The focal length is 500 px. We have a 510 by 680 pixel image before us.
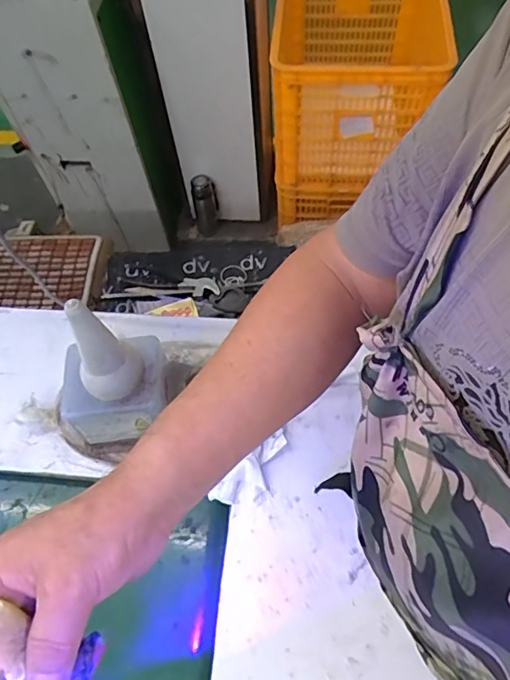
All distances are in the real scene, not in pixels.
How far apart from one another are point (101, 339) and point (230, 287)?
0.429m

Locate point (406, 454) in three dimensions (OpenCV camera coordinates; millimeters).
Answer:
(98, 74, 326)

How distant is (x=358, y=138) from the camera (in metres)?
1.252

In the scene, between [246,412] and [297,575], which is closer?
[246,412]

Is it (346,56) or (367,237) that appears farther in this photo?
(346,56)

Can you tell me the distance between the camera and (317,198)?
4.671ft

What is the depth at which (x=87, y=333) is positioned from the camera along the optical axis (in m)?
0.509

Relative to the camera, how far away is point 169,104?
1337 millimetres

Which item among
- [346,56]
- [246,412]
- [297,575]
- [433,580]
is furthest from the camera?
[346,56]

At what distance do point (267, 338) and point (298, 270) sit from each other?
0.065m

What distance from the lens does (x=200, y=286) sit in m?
0.928

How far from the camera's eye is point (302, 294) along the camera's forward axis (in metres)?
0.383

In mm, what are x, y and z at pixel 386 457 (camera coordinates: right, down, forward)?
(90, 80, 345)

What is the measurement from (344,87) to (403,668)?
110.5 cm

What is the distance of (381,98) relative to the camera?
1.154m

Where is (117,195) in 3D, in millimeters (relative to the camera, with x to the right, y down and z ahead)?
(-409, -429, 1496)

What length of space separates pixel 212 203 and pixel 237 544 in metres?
1.178

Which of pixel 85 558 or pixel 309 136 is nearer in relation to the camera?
pixel 85 558

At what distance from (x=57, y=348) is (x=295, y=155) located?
34.24 inches

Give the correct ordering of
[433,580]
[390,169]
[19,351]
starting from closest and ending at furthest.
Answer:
1. [433,580]
2. [390,169]
3. [19,351]

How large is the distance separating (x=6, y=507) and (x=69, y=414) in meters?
0.232

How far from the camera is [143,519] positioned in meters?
0.299

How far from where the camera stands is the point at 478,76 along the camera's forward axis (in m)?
0.260
